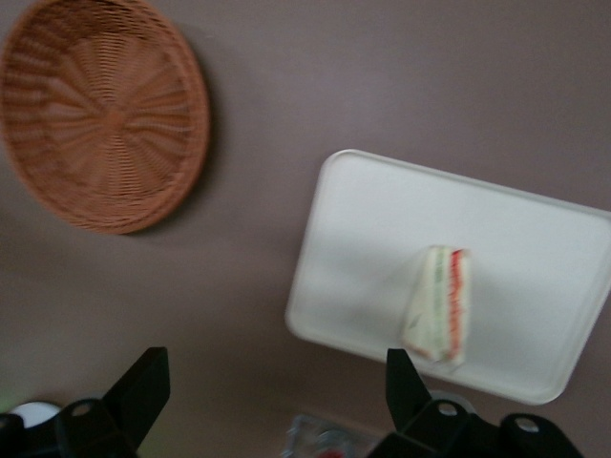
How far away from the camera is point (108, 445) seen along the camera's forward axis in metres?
0.083

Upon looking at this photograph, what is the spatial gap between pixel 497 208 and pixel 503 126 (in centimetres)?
9.8

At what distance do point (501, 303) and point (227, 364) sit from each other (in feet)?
1.299

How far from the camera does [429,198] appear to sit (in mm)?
466

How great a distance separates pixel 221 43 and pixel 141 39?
101 millimetres

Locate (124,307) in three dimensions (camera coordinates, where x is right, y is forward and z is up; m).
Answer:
(-0.282, 0.567, -0.113)

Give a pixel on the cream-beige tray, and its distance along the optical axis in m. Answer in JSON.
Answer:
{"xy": [382, 218], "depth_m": 0.480}

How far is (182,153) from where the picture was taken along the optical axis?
48.7 cm

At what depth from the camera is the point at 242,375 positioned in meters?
0.559

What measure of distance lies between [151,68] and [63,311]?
0.402 m

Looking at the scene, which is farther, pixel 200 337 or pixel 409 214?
pixel 200 337

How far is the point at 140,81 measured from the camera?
0.480 meters

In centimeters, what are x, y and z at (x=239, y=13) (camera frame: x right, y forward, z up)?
(-8.6, 45.7, 27.4)

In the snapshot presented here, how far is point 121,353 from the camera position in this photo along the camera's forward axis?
584mm

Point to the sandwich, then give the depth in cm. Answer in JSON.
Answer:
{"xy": [441, 306], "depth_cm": 45.4}

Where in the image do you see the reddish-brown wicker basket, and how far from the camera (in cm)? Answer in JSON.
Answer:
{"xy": [101, 111], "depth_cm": 49.7}

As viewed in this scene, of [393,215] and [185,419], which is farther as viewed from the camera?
[185,419]

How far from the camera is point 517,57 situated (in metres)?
0.422

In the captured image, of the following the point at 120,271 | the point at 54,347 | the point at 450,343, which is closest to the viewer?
the point at 450,343

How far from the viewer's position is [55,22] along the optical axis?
17.83 inches
